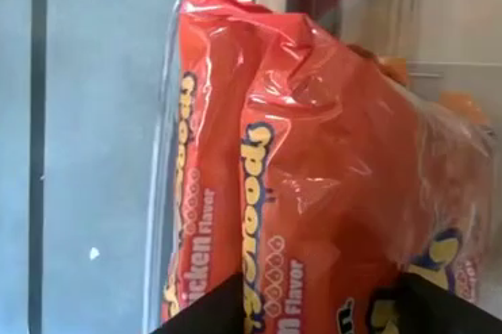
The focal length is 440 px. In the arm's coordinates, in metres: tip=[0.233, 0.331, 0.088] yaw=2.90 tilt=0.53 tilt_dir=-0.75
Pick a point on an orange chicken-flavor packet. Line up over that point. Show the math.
Orange chicken-flavor packet: at (314, 242)
Where the gripper would land: (330, 295)
Gap right in the image ≈ 0.009 m, ignoring height (the point only appears left of the landing spot because of the viewpoint)
Gap up in the image ≈ 0.018 m
Image right, in the arm's axes = (cos(yaw), sin(yaw)) = (cos(2.90), sin(2.90)) = (-0.971, 0.239)
Image up, in the arm's axes = (-sin(yaw), cos(yaw)) = (-0.239, -0.971)
Move = gap right × image right + gap up × image up = 0.009 × (-0.971, 0.239) + 0.018 × (-0.239, -0.971) = (-0.013, -0.015) m
Target = tip + move = (0.233, 0.331) + (-0.013, -0.015) = (0.220, 0.316) m
Distance to move = √((-0.013)² + (-0.015)²) = 0.01985 m
Lined up before moving (within 0.02 m)? 0.01985 < 0.02, so yes
